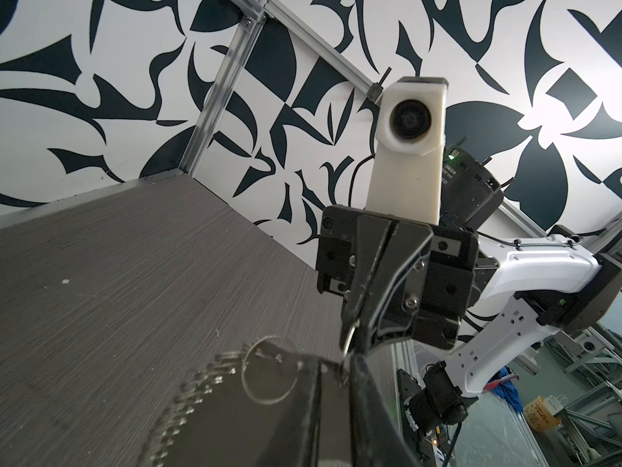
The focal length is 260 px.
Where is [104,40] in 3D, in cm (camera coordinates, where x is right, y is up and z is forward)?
(-29.5, 26.0, 39.3)

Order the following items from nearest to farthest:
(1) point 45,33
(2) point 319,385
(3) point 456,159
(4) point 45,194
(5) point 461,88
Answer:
1. (2) point 319,385
2. (3) point 456,159
3. (1) point 45,33
4. (4) point 45,194
5. (5) point 461,88

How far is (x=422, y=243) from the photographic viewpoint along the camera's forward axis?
134 mm

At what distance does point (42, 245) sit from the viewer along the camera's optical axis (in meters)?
0.404

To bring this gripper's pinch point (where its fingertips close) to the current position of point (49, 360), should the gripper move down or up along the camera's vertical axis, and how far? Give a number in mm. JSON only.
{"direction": "down", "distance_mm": 83}

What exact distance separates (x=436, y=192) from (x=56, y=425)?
0.410m

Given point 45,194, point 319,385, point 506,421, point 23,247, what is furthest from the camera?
point 506,421

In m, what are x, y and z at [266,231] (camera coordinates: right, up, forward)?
(-0.134, 0.008, 0.826)

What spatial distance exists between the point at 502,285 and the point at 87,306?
0.528m

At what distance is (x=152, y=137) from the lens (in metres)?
0.601

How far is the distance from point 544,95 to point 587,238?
0.383 metres

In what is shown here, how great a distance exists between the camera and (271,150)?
2.395ft

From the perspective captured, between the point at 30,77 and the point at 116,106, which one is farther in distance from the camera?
the point at 116,106

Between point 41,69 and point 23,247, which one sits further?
point 23,247

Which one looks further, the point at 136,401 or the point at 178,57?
the point at 178,57

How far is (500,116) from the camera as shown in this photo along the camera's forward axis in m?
0.581

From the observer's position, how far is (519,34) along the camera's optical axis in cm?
51.8

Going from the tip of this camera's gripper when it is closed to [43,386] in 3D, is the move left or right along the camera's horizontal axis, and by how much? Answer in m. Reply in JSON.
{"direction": "left", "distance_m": 0.285}

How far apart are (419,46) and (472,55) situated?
0.123 meters

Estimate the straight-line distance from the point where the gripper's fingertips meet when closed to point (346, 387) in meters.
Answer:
0.015

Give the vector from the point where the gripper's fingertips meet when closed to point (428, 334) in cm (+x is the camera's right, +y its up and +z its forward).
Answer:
(6.5, -1.0, 6.0)

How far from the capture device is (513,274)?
282 millimetres

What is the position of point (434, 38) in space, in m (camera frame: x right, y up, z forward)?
(0.283, 0.416, 0.556)

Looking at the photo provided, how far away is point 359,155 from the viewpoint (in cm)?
68.7

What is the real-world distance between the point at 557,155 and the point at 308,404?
826mm

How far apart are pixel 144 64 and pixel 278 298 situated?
1.585ft

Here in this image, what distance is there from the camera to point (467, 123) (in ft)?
1.977
